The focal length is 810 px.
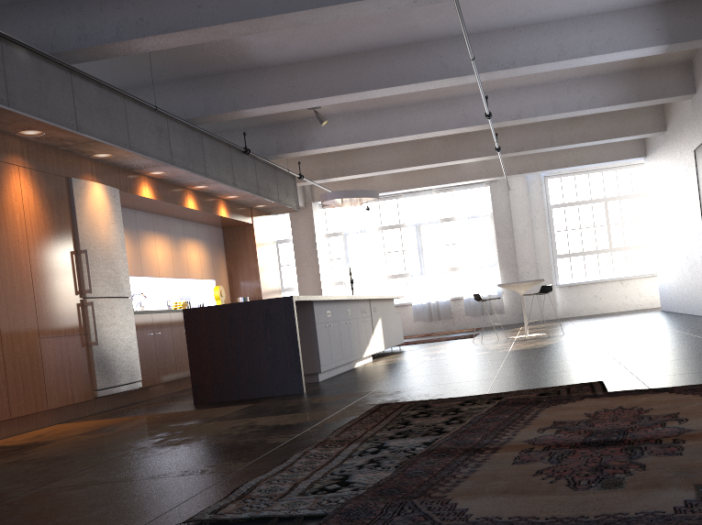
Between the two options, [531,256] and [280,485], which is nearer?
[280,485]

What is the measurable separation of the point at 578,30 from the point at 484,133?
19.7ft

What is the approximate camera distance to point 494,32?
394 inches

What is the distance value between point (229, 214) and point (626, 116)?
25.1ft

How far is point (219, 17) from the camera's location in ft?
25.2

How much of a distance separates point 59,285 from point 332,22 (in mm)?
4052

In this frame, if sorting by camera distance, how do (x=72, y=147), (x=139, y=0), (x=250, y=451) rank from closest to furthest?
(x=250, y=451)
(x=139, y=0)
(x=72, y=147)

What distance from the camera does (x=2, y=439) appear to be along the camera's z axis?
7.14m

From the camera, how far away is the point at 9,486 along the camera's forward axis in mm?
4500

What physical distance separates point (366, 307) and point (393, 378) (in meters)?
3.55

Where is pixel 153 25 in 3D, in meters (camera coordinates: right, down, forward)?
(-1.79, -2.17, 7.84)

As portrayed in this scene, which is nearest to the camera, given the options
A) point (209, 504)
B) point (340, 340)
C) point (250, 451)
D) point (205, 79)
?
point (209, 504)

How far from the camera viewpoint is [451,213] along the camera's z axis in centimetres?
2156

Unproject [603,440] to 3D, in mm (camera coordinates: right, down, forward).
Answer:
(1078, 761, 3357)

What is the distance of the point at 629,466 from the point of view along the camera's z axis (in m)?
2.84

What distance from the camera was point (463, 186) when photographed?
70.3 ft

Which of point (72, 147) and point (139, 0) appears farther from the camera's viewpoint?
point (72, 147)

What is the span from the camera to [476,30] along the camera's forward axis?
392 inches

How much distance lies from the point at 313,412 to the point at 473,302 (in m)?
15.2

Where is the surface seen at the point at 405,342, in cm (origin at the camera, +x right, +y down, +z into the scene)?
(116, 171, 1728)

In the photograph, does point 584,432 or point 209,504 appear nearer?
point 209,504

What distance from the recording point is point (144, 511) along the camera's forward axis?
3346 mm

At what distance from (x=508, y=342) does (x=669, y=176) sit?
17.4 feet
